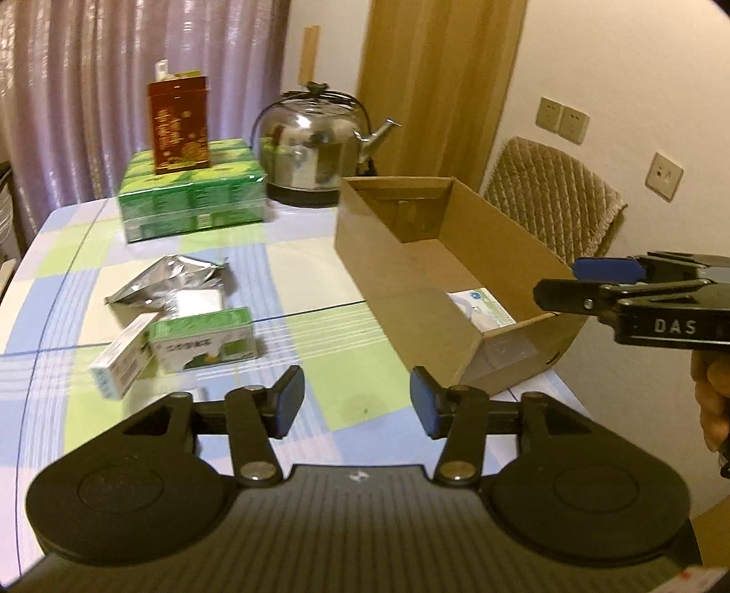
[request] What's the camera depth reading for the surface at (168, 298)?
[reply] 14.8 in
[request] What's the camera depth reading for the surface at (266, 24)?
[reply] 42.3 in
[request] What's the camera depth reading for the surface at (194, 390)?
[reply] 12.6 in
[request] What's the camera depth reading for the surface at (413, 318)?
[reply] 14.0 in
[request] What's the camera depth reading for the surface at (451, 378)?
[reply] 12.1 in
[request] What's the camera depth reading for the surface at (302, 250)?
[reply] 21.6 in
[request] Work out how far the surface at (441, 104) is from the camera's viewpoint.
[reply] 31.8 in
